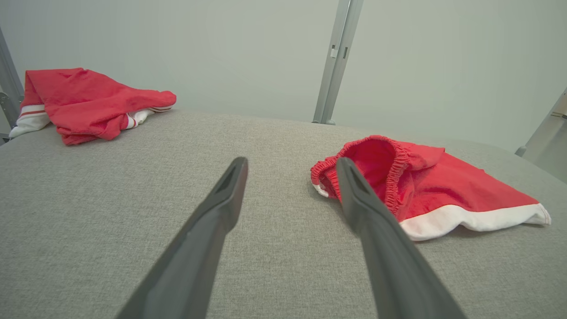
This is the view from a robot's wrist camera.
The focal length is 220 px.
The distance from the camera to the spot at pixel <456, 217> is 241 mm.
The distance from the camera to the spot at pixel <120, 287> is 171 mm.
The distance from the camera to the spot at pixel <125, 15> is 598 mm.
The distance from the camera to the spot at pixel <298, 229> is 234 mm.
The distance from the camera to the spot at pixel <87, 59> is 650 mm.
The distance from the camera to the spot at pixel <61, 62> is 645 mm.
